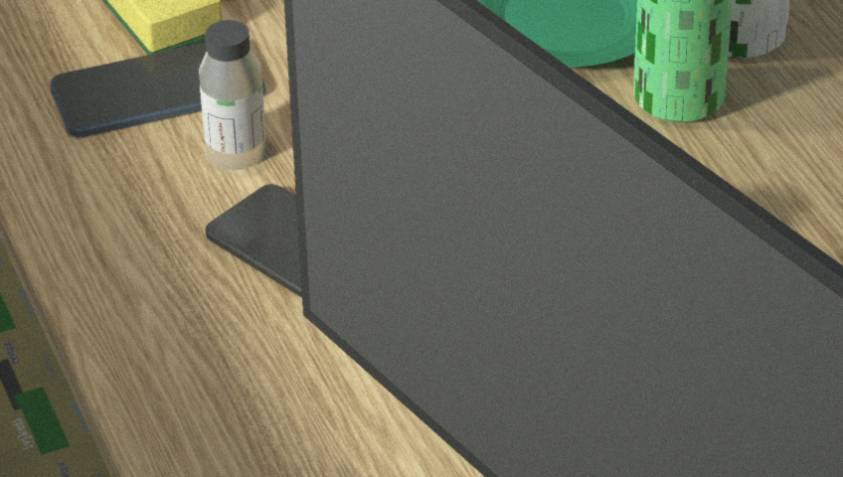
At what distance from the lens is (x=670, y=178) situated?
125.6 centimetres

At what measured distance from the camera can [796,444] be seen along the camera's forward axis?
1265mm

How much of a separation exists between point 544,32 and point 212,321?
38.3 cm

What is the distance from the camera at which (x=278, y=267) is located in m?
1.802

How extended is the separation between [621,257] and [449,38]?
145mm

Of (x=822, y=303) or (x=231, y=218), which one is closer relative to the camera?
(x=822, y=303)

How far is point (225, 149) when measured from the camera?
1.882 metres

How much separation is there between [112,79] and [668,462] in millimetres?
726

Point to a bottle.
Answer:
(232, 97)

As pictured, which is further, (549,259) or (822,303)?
(549,259)

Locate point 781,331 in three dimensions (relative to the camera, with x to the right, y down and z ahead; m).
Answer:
(0.165, 0.042, 1.235)

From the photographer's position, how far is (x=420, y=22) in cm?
138.1

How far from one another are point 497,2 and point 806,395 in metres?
0.832

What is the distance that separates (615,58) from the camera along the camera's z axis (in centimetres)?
195.6

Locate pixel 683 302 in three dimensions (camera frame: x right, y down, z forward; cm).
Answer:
(12.5, 3.1, 129.2)

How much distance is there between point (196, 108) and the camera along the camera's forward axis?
6.364ft

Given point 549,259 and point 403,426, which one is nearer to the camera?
point 549,259

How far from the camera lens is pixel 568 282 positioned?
137.2 cm
